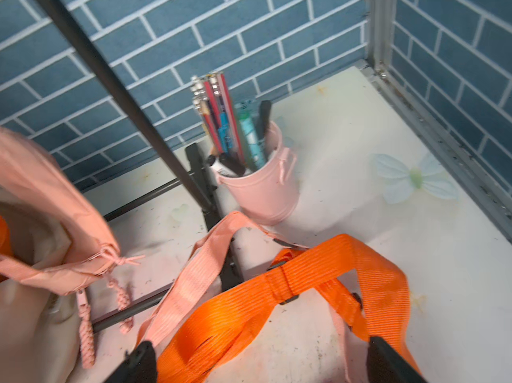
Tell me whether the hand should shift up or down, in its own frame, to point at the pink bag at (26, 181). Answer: down
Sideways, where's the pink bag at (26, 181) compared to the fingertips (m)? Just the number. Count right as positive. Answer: -0.291
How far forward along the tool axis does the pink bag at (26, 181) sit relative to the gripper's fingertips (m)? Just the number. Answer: 0.246
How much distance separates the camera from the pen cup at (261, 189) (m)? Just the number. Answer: 0.333
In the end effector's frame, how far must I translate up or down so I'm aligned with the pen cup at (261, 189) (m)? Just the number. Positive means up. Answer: -0.054
